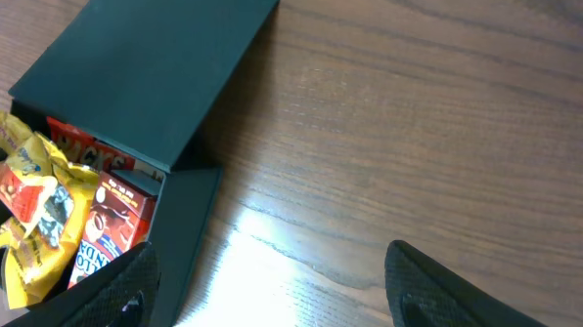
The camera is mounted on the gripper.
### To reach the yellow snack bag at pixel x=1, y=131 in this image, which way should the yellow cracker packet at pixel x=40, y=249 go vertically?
up

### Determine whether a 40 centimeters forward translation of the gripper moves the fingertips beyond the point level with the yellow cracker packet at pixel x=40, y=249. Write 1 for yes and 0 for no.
1

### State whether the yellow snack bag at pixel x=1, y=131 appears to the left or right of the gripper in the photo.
left

